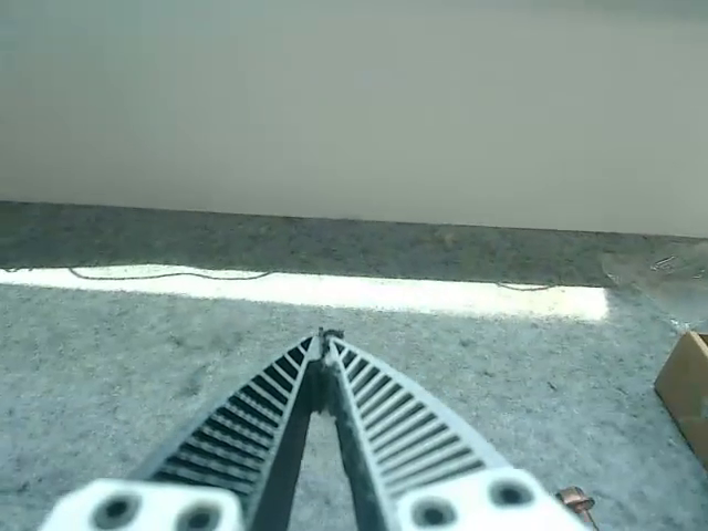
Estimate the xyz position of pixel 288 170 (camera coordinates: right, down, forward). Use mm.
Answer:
(-63, -90, 474)

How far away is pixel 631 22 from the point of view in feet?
1.342

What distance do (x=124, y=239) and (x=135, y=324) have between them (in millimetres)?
120

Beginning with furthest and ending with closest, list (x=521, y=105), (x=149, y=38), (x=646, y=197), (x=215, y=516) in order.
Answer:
(x=646, y=197), (x=521, y=105), (x=149, y=38), (x=215, y=516)

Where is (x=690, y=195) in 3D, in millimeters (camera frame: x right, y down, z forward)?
(337, -70, 501)

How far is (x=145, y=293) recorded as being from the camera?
379 mm

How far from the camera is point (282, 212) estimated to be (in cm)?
49.7

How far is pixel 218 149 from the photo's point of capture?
1.513 feet

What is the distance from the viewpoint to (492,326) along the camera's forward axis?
379mm

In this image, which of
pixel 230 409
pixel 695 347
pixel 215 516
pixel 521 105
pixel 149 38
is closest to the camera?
pixel 215 516

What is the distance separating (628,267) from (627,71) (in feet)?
0.567

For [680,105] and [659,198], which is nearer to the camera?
[680,105]

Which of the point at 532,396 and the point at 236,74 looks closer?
the point at 532,396

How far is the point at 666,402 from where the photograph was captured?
323 mm

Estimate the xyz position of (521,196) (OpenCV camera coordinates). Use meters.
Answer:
(0.166, -0.069, 0.496)

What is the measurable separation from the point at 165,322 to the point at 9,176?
25.3 cm

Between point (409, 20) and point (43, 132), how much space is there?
1.100 ft

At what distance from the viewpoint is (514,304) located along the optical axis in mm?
404

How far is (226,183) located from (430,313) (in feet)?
0.772

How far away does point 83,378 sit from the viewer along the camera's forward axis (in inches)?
12.09

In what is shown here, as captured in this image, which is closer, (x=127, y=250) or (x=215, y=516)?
(x=215, y=516)

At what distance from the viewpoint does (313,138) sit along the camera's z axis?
458 mm

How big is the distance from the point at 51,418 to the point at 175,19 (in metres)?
0.308
